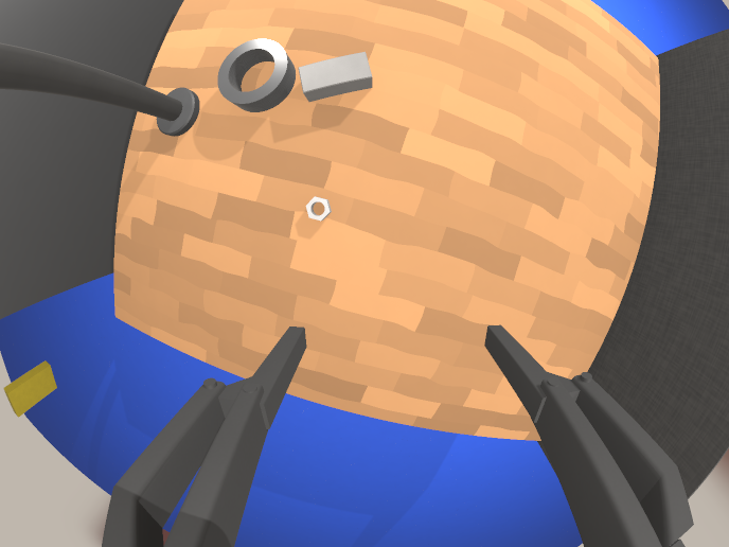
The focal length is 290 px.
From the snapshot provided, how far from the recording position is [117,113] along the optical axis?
0.49 m

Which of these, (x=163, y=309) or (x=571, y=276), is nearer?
(x=571, y=276)

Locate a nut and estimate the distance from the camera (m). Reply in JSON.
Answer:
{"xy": [313, 213], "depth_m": 0.413}

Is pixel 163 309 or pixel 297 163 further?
pixel 163 309

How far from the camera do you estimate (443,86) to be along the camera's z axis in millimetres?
371

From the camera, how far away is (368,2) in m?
0.33

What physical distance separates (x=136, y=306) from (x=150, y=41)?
73.6cm

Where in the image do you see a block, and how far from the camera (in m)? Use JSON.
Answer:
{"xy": [336, 76], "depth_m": 0.336}

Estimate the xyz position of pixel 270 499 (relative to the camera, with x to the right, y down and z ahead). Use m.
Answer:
(-0.658, 1.603, 1.527)

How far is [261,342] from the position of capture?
48.3 cm

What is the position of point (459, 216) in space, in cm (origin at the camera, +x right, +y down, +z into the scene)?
(14.5, -8.7, 41.9)

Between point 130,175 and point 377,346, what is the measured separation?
0.58 meters

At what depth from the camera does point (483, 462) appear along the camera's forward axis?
53.56 inches

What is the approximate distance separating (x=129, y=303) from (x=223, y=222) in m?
0.32

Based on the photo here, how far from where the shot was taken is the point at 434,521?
60.65 inches

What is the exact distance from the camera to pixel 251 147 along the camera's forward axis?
0.40 m

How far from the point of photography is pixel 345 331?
470mm

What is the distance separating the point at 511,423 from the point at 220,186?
734mm
